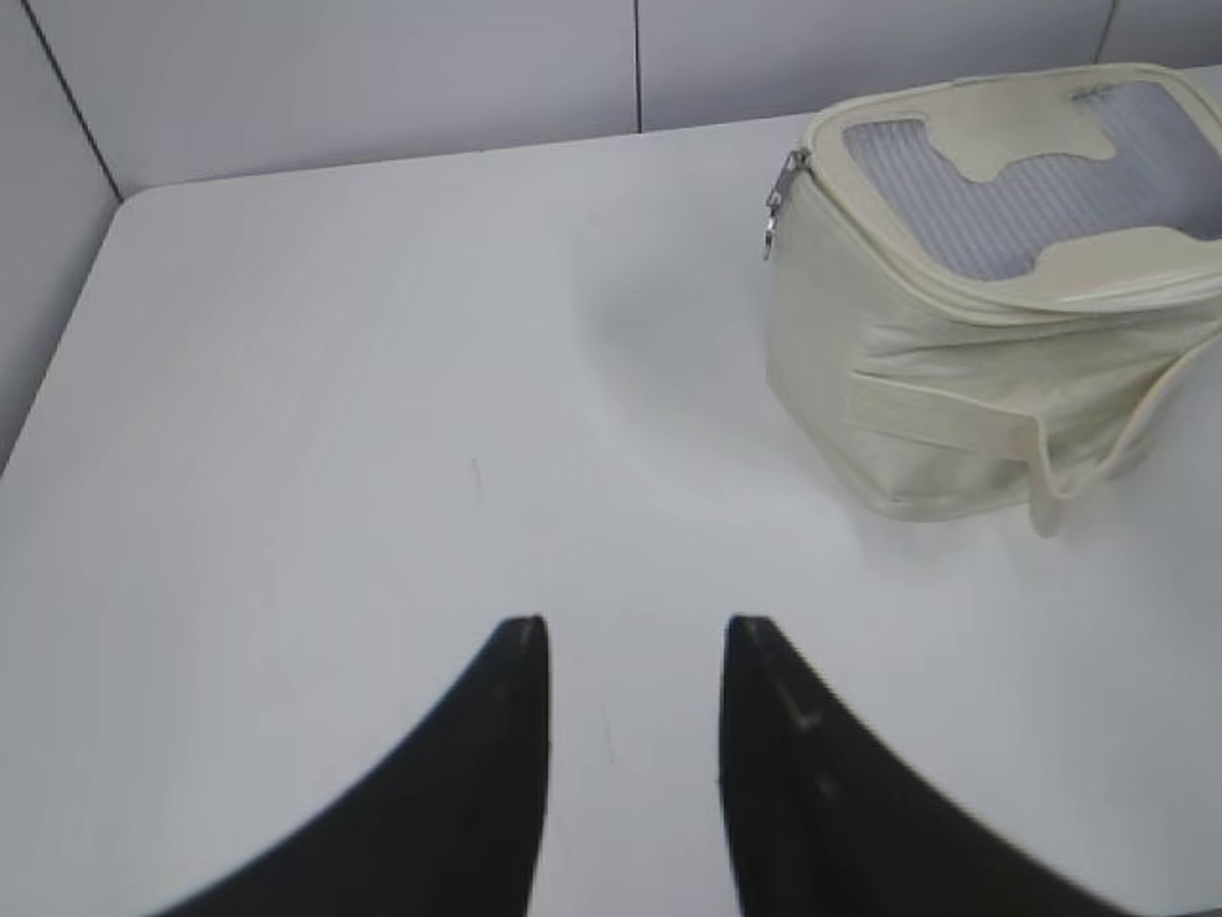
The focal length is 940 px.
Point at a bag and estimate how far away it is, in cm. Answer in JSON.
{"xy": [993, 308], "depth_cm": 34.8}
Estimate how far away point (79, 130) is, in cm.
64.7
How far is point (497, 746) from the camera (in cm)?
8.6
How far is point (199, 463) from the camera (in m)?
0.489
